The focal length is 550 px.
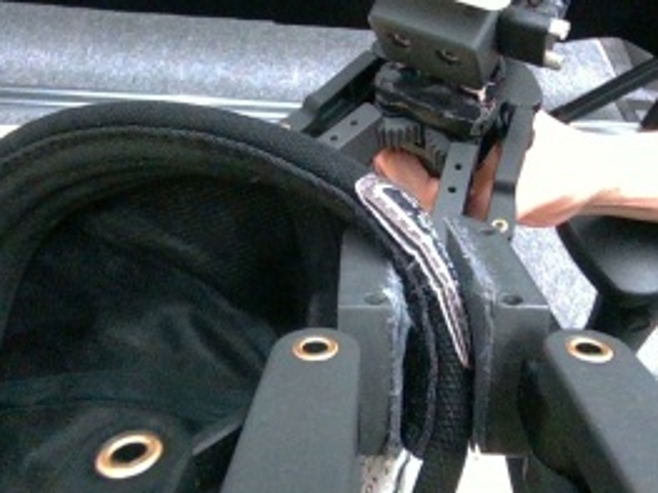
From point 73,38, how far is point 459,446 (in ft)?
5.665

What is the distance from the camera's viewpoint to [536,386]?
73mm

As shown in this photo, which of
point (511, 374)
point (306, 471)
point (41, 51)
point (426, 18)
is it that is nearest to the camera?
point (306, 471)

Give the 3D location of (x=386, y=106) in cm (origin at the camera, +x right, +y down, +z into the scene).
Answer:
(2.4, -5.8, 22.2)

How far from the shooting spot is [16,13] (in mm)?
1566

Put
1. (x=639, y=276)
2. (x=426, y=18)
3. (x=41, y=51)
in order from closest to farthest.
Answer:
(x=426, y=18) → (x=639, y=276) → (x=41, y=51)

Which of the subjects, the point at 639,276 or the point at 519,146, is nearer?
the point at 519,146

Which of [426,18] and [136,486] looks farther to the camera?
[426,18]

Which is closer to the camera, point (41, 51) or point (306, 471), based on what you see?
point (306, 471)

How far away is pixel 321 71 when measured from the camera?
155.3 centimetres

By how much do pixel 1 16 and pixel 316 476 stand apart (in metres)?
1.878

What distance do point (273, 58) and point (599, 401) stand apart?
161.0 centimetres

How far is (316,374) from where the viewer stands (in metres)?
0.068

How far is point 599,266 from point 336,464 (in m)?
0.333

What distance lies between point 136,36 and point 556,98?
1208mm

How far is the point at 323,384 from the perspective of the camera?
0.067m

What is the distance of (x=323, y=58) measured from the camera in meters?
1.581

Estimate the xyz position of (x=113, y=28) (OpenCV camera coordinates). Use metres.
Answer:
(-0.609, -0.620, 1.569)

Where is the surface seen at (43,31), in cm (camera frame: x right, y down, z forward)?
(-78.5, -59.6, 153.6)

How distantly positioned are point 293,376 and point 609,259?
330mm

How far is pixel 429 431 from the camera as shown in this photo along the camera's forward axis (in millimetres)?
87

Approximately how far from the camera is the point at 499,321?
7.8 cm

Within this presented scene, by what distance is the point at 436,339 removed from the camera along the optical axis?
3.38 inches
